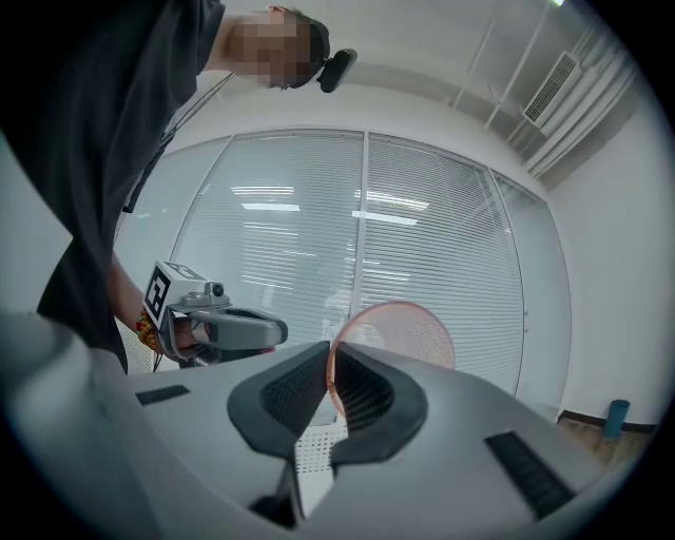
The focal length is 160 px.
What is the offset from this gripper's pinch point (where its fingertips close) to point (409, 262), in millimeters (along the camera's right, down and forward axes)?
(361, -76, 614)

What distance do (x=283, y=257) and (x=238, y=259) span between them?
0.793 ft

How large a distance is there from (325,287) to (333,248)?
0.616 feet

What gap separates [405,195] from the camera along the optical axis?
2.707 ft

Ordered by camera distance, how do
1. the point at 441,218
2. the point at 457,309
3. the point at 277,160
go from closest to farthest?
the point at 457,309, the point at 441,218, the point at 277,160

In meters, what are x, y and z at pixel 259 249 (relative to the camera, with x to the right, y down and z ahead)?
(-0.378, -0.087, 0.750)

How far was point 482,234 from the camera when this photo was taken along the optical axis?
30.03 inches

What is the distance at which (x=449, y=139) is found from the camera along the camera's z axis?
97.6 centimetres

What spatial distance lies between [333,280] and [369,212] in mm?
395

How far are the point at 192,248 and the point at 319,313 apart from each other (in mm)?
847

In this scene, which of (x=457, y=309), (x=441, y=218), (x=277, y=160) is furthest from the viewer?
(x=277, y=160)

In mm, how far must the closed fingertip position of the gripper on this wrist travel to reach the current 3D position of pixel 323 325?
586

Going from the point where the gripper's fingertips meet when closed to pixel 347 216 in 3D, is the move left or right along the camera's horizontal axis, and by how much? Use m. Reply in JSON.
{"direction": "right", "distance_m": 0.067}

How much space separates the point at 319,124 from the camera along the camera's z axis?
1002 millimetres

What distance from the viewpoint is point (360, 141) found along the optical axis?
0.956 m

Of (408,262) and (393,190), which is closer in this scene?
(408,262)

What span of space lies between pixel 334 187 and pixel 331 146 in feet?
1.310

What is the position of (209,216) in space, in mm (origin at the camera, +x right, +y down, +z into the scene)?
(-782, -311, 811)

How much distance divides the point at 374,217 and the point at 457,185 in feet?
2.325

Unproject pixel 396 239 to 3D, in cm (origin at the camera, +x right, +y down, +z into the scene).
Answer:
(29.7, -13.3, 75.0)

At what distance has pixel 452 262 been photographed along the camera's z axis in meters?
0.720

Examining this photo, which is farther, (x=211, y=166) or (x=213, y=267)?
(x=211, y=166)

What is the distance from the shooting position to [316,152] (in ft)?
3.042

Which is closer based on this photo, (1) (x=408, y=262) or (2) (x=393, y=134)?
(1) (x=408, y=262)

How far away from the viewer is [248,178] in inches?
34.54

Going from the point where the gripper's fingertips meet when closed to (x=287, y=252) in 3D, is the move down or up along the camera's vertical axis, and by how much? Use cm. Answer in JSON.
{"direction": "up", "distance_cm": 12.2}

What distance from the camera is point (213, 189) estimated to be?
2.850ft
